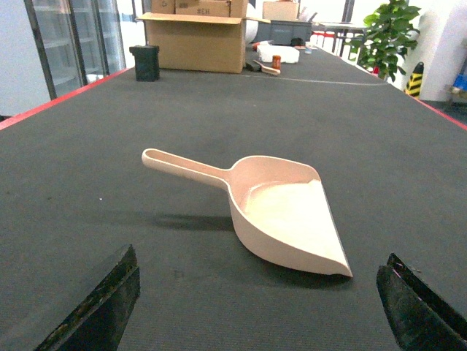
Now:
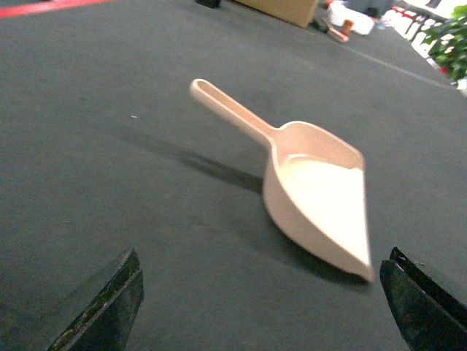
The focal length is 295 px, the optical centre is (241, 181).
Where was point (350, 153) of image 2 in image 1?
[304, 168]
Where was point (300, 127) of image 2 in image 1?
[250, 161]
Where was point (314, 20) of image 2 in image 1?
[247, 64]
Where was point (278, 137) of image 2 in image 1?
[232, 177]
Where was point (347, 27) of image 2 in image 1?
[276, 61]
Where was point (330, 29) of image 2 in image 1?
[263, 67]
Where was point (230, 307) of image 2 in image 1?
[228, 342]
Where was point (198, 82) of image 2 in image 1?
[147, 152]
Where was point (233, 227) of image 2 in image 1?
[214, 268]
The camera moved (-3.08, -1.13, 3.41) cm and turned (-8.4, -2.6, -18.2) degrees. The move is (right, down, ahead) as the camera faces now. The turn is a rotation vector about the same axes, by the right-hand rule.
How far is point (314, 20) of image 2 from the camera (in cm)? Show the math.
Same point in image 1: (247, 64)
Lens distortion: small
Corrected for the turn = (247, 64) rotated by (8.4, 2.6, 18.2) degrees = (307, 21)
Parallax in x = 307 - 314 = -7 px, too small to triangulate
Estimated depth ~ 148.6 cm
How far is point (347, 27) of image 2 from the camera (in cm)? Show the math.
Same point in image 1: (276, 61)
Lens distortion: small
Corrected for the turn = (276, 61) rotated by (8.4, 2.6, 18.2) degrees = (338, 27)
Parallax in x = 338 - 347 = -9 px, too small to triangulate
Estimated depth ~ 140.4 cm
